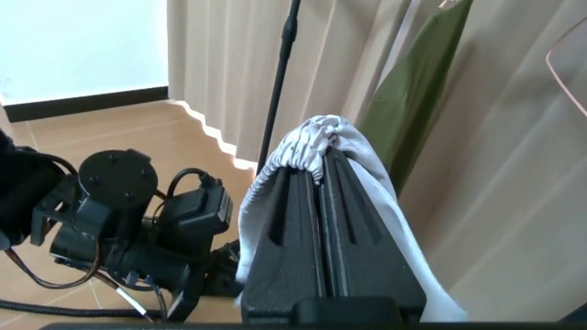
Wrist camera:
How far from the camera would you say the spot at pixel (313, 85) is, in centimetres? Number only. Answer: 86
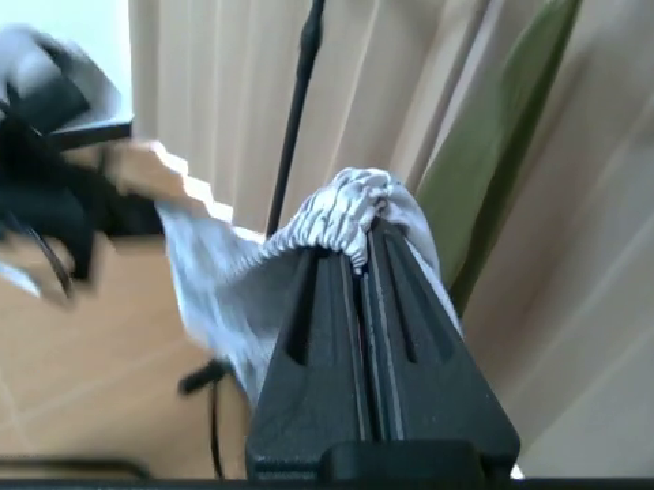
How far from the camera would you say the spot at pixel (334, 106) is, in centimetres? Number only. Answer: 87
